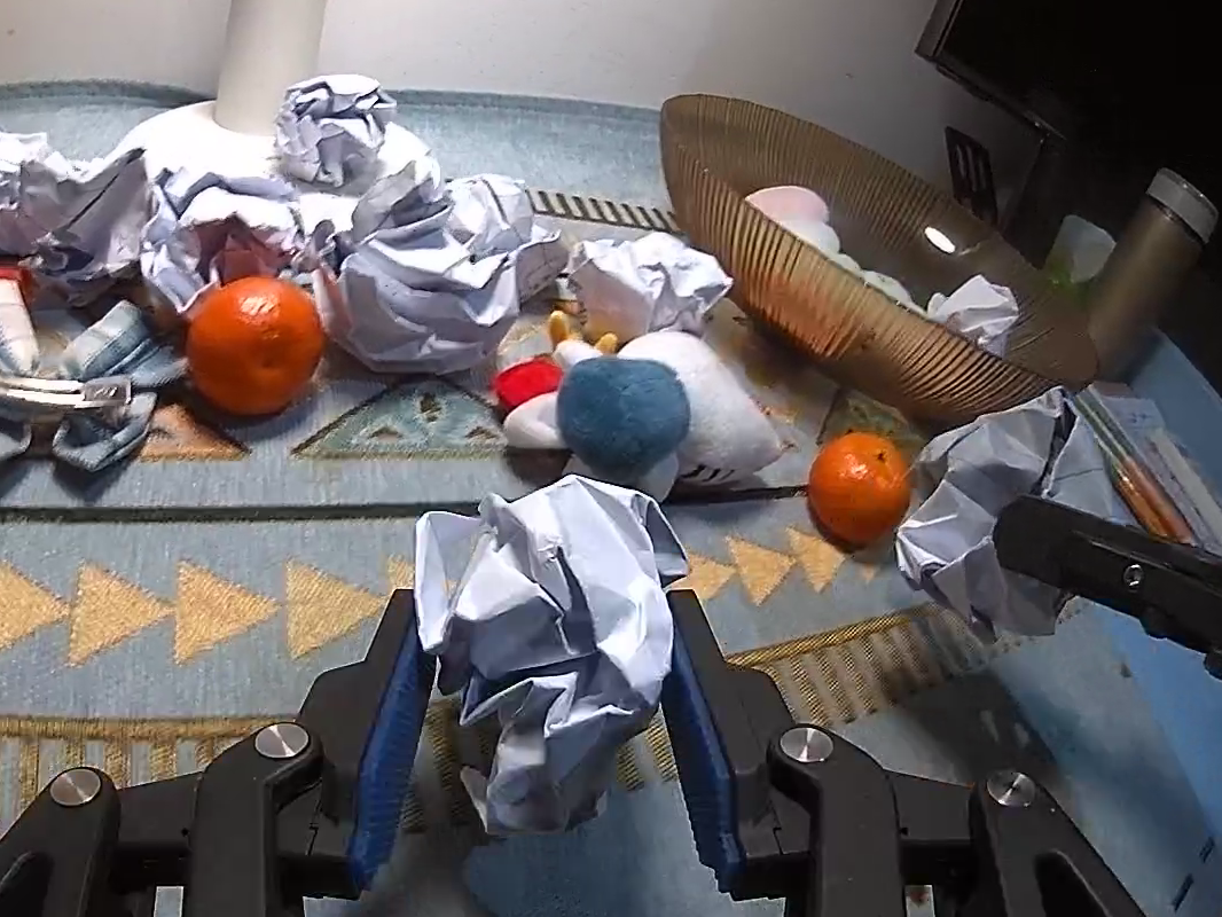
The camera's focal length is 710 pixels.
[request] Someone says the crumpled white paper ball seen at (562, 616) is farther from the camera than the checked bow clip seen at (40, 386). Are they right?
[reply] no
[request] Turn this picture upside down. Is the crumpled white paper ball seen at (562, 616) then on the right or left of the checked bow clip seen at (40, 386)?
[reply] left
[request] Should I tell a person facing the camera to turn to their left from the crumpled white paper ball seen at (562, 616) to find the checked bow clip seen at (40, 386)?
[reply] no
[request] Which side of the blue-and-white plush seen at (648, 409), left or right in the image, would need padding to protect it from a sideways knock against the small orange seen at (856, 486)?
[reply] right
